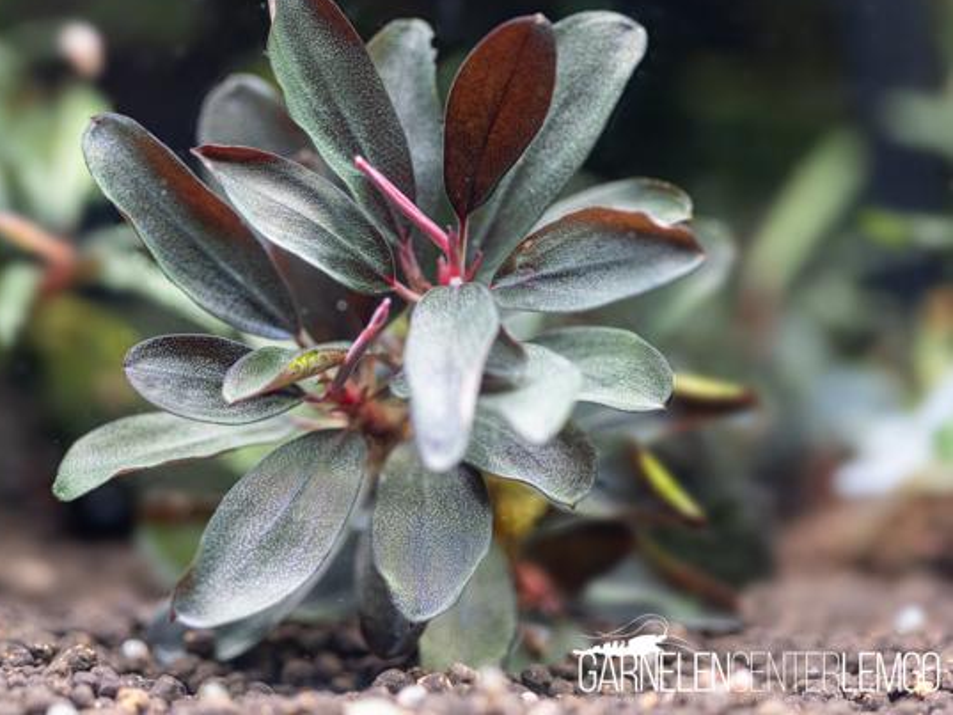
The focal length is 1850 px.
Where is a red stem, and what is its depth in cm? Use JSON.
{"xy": [403, 204], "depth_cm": 20.5}
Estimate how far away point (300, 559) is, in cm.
20.4
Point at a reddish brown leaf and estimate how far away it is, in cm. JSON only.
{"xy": [496, 107], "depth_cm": 20.5}
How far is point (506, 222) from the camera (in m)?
0.22
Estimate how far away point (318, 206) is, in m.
0.21
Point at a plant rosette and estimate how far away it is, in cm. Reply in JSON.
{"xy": [407, 286], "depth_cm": 21.6}
